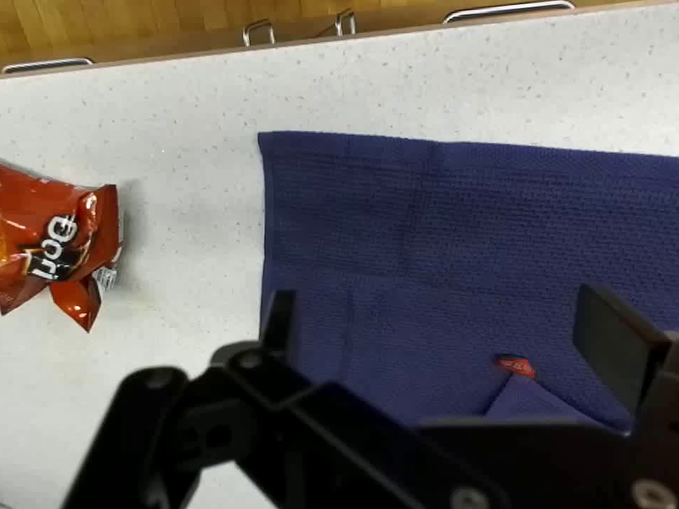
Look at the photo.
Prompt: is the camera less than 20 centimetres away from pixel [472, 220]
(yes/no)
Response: No.

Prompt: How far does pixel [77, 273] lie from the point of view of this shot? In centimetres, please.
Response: 38.4 centimetres.

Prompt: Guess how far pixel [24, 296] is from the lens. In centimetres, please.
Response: 43.5 centimetres.

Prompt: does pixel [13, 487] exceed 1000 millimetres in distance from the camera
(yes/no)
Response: No.

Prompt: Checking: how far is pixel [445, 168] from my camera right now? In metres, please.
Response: 0.364 metres.

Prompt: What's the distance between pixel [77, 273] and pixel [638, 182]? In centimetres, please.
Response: 40.3 centimetres.

